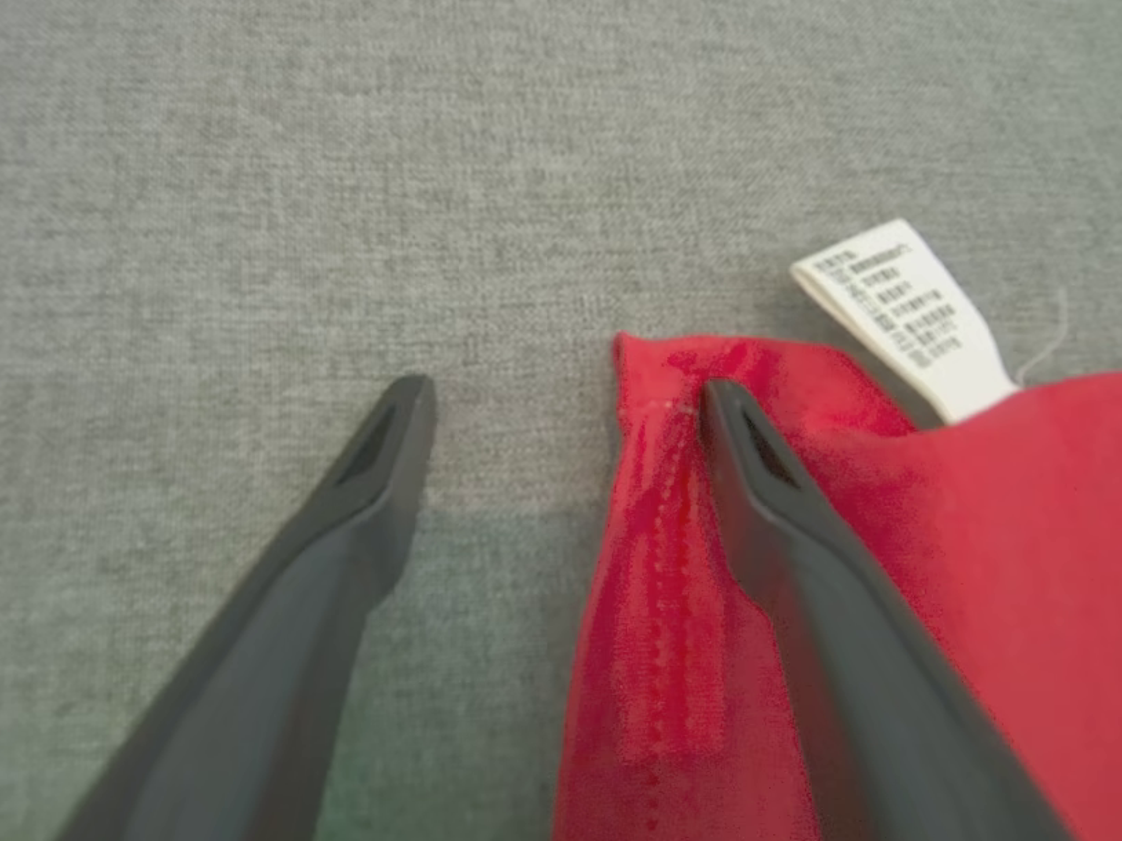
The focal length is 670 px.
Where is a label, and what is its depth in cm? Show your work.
Pixel: (881, 283)
Endpoints: (844, 240), (980, 410)
Span in pixels = √((980 − 844)² + (410 − 240)²) = 218 px
Real span ≈ 3.3 cm
Depth = focal length × real span / span in pixels = 670 × 3.3 / 218 = 10.1 cm
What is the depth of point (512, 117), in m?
0.114
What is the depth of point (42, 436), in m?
0.086
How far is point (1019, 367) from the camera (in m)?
0.113
